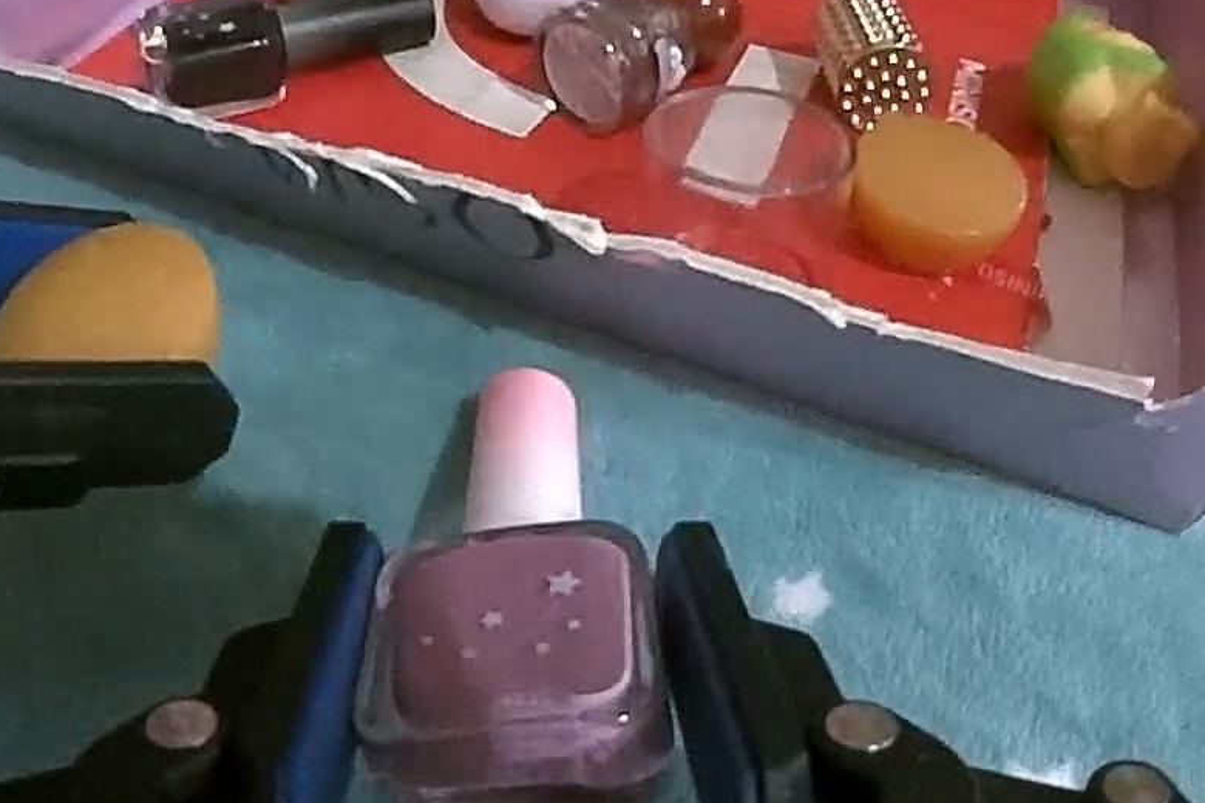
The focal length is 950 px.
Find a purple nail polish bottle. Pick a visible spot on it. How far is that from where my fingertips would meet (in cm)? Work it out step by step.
Where the fingertips would meet: pixel (522, 570), depth ≈ 12.9 cm
Purple nail polish bottle: pixel (509, 683), depth ≈ 9.8 cm
Ahead = object depth − fingertip depth = 9.8 − 12.9 = -3.1 cm
Right of the fingertips ≈ -0.2 cm
Down from the fingertips ≈ 0.4 cm
Total distance = √(ahead² + right² + down²) = √((-3.1)² + (-0.2)² + 0.4²) = 3.1 cm
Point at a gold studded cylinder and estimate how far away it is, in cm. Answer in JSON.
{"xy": [878, 70], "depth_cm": 20.2}
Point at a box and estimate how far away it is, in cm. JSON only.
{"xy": [1204, 300], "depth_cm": 16.1}
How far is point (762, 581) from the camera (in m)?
0.145
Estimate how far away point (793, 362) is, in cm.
15.0
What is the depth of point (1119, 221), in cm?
19.5
